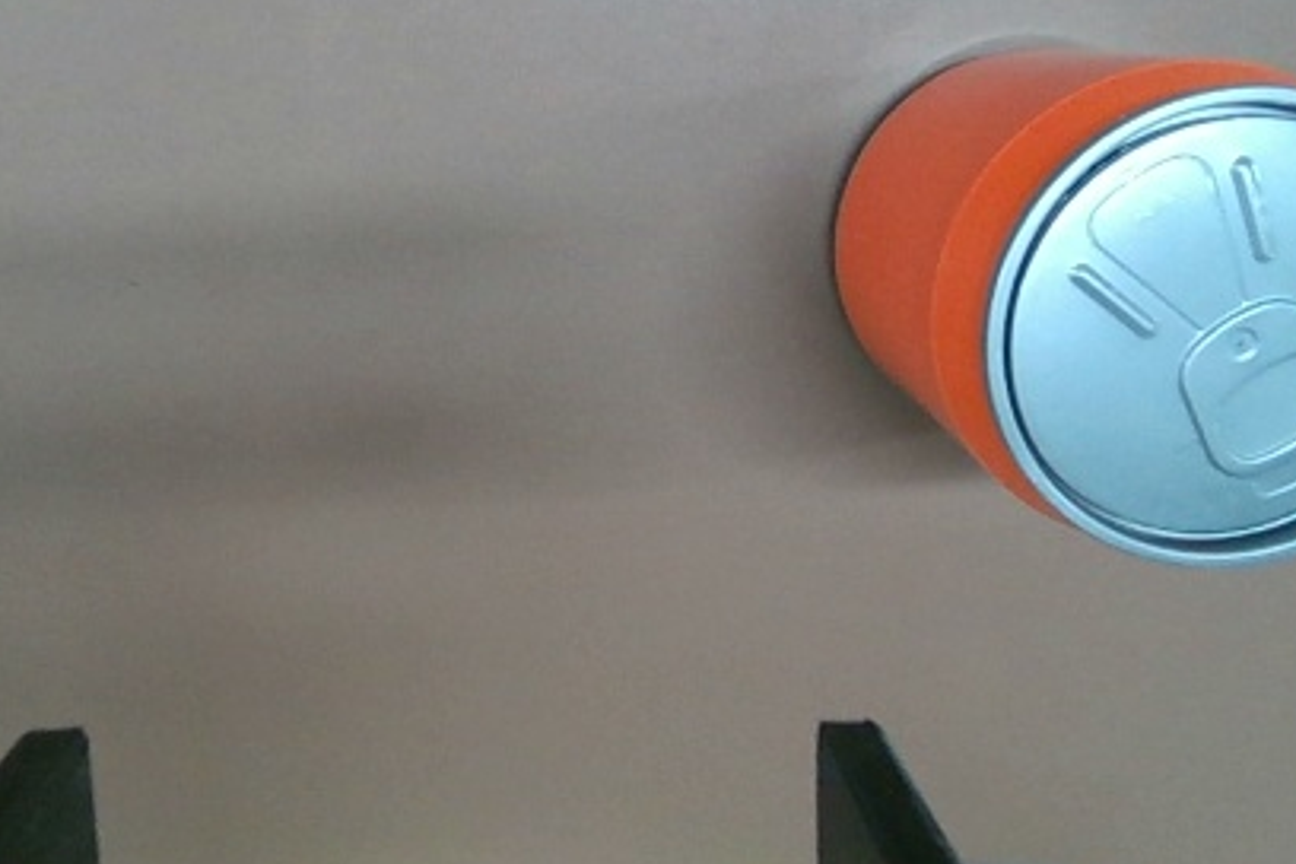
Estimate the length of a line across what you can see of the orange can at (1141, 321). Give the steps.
Real size ≈ 16.2 cm
Edges: (1050, 513), (1262, 69)
Size in the image = √((1262 - 1050)² + (513 - 69)²) = 492 px
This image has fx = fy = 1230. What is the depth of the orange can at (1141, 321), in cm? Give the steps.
Distance = focal length × real size / size in the image = 1230 × 16.2 / 492 = 40.5 cm
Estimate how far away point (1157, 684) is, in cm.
65.5
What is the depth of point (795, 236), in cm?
60.9
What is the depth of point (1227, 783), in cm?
66.5
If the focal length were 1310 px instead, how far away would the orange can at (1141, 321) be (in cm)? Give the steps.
Distance = focal length × real size / size in the image = 1310 × 16.2 / 492 = 43.1 cm
